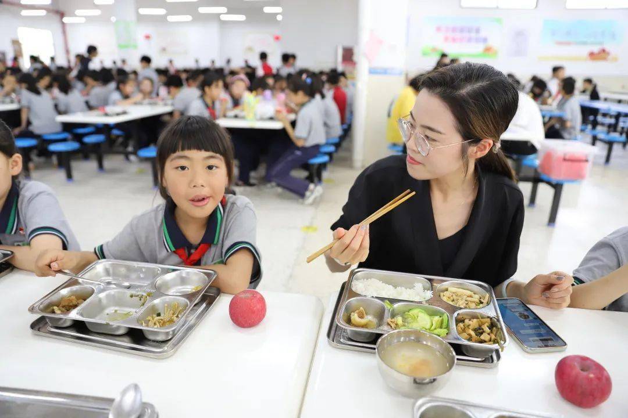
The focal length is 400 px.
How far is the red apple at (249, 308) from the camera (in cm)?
102.4
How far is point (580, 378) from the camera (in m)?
0.789
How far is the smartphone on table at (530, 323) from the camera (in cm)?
103.8
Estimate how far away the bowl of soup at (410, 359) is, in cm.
87.0
